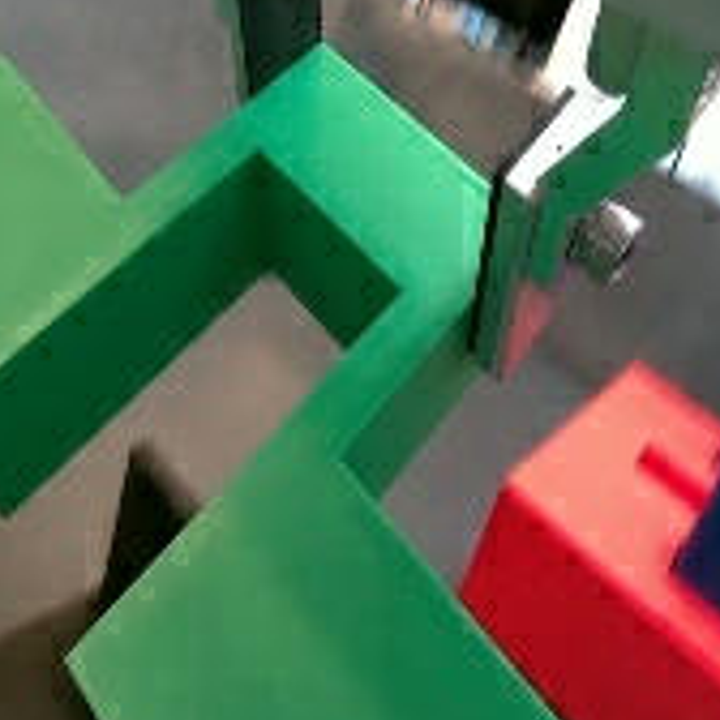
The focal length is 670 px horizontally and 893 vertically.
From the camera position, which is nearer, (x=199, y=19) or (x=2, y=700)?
(x=2, y=700)

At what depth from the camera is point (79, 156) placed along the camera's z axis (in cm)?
13.1

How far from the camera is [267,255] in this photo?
0.491 feet

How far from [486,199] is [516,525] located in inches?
6.30

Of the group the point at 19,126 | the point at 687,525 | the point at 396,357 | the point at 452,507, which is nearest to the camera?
the point at 396,357

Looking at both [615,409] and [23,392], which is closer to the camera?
[23,392]

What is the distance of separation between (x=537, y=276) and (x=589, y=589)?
173 millimetres

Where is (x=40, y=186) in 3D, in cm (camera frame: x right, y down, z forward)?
(-6.1, -2.5, 12.7)

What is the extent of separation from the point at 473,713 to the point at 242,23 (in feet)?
0.34

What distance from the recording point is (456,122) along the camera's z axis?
596 millimetres

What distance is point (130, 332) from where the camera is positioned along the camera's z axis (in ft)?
0.42

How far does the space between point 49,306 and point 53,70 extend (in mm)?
284

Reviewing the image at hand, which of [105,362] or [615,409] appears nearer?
[105,362]

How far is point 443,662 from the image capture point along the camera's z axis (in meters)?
0.09

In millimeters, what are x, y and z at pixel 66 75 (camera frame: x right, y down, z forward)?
(-160, -117, 359)

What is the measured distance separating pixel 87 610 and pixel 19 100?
121 mm

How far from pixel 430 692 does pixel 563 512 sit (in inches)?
7.54

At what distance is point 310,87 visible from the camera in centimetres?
14.0

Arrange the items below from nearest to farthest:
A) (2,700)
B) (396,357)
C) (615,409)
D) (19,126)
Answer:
(396,357)
(19,126)
(2,700)
(615,409)

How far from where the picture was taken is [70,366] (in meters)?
0.12

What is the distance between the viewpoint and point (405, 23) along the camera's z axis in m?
0.62

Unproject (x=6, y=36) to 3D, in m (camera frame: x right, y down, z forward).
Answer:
(-0.181, -0.124, 0.336)

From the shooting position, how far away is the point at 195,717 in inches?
3.36
